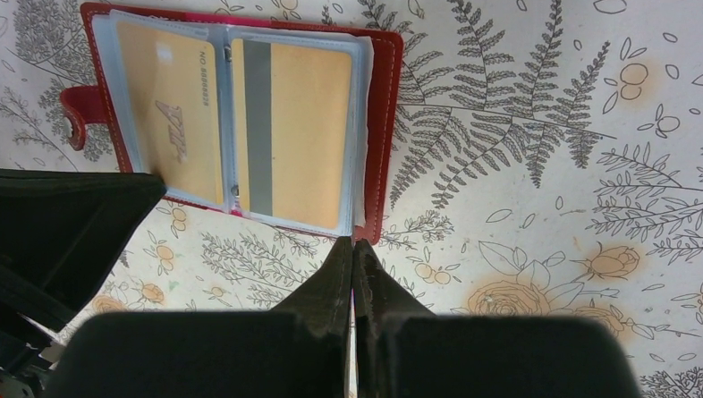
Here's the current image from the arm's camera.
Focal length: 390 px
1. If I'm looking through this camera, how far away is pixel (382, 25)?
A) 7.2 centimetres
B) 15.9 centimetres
B)
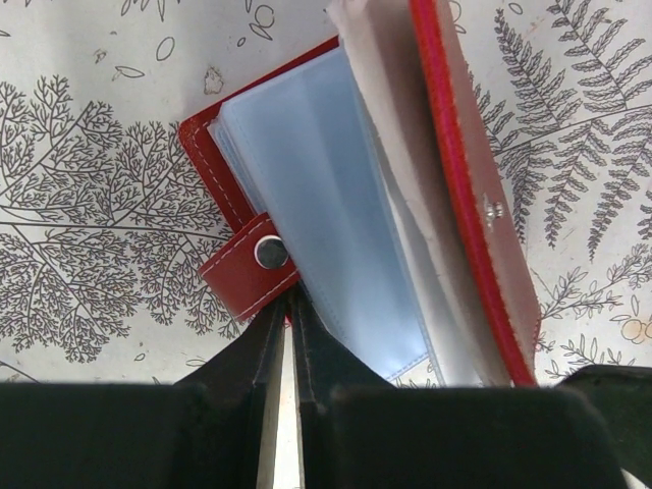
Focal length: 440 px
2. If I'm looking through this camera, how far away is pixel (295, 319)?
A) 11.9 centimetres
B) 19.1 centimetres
A)
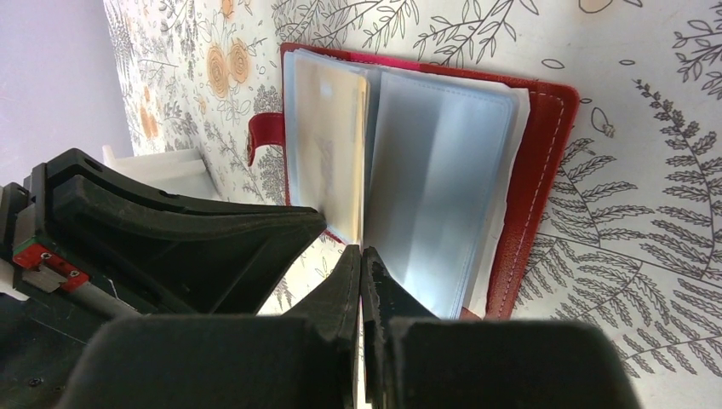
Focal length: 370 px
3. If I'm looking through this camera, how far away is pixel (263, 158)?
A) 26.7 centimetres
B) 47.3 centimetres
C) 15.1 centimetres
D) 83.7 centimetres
A)
